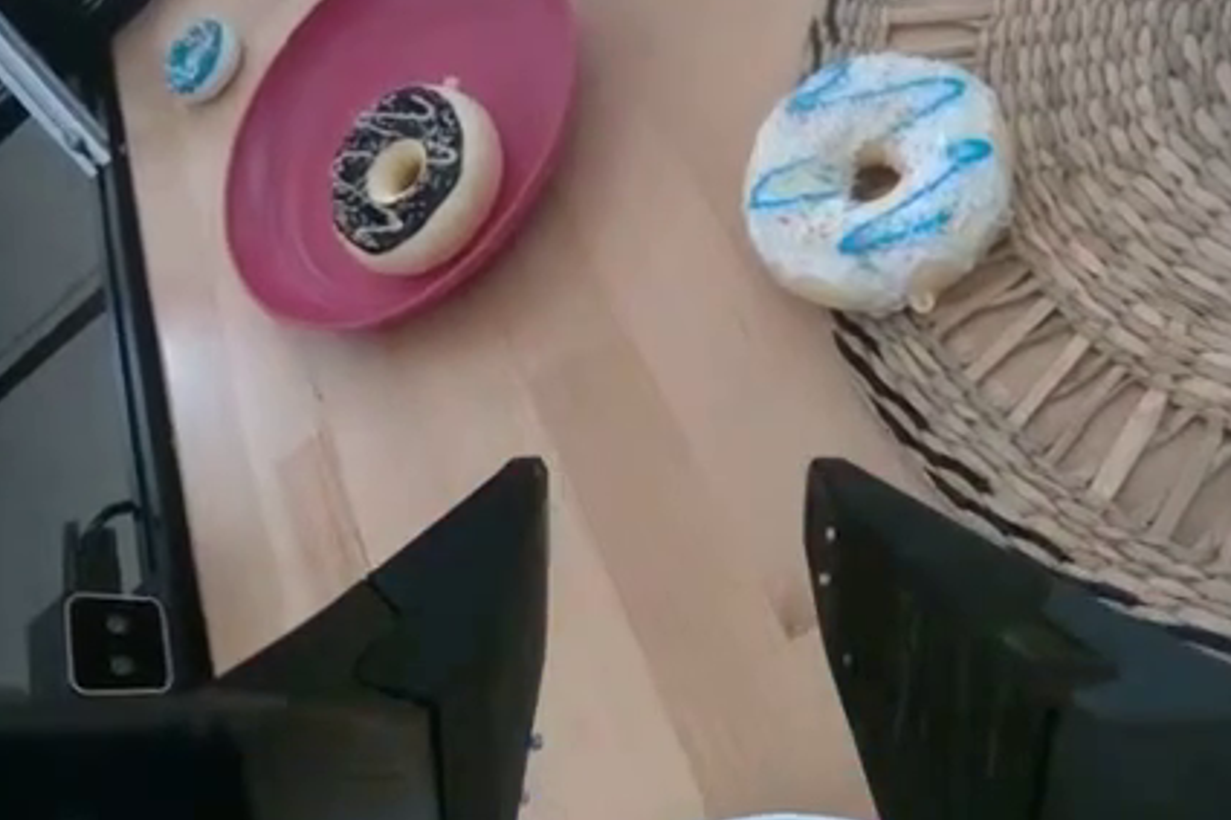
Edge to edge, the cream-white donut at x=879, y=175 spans 78 millimetres.
